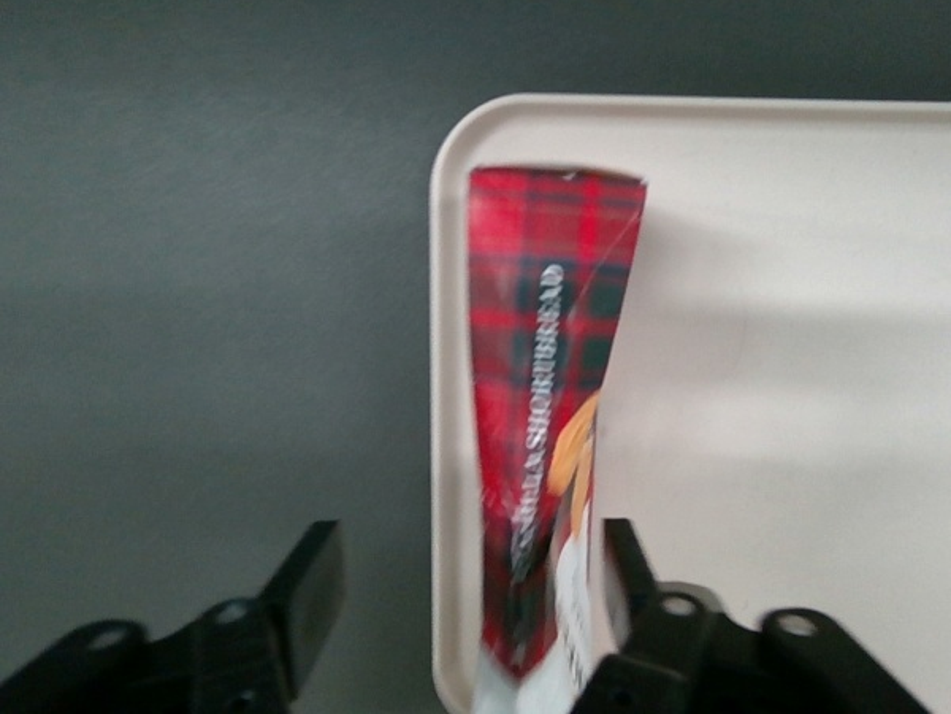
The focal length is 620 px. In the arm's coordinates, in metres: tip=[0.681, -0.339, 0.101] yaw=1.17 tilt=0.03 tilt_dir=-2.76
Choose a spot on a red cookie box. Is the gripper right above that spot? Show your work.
Red cookie box: at (547, 318)
Going straight down, the gripper lands at: (486, 436)
Error right in the picture ≈ 0.020 m
Error up in the picture ≈ 0.061 m
Picture right, in the arm's axes = (cos(yaw), sin(yaw)) = (cos(1.17), sin(1.17)) = (0.390, 0.921)
Picture up, in the arm's axes = (-sin(yaw), cos(yaw)) = (-0.921, 0.390)
Move = error right × picture right + error up × picture up = 0.020 × (0.390, 0.921) + 0.061 × (-0.921, 0.390) = (-0.048, 0.042) m
Target = tip + move = (0.681, -0.339) + (-0.048, 0.042) = (0.633, -0.297) m
Length of the move = √((-0.048)² + 0.042²) = 0.064 m
Lined up (within 0.02 m)? 0.064 ≥ 0.02, so no
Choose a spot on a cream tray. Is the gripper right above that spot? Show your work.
Cream tray: at (824, 351)
Going straight down, the gripper lands at: (486, 436)
Error right in the picture ≈ 0.135 m
Error up in the picture ≈ 0.035 m
Picture right, in the arm's axes = (cos(yaw), sin(yaw)) = (cos(1.17), sin(1.17)) = (0.390, 0.921)
Picture up, in the arm's axes = (-sin(yaw), cos(yaw)) = (-0.921, 0.390)
Move = error right × picture right + error up × picture up = 0.135 × (0.390, 0.921) + 0.035 × (-0.921, 0.390) = (0.020, 0.138) m
Target = tip + move = (0.681, -0.339) + (0.020, 0.138) = (0.701, -0.201) m
Length of the move = √(0.020² + 0.138²) = 0.139 m
Lined up (within 0.02 m)? 0.139 ≥ 0.02, so no
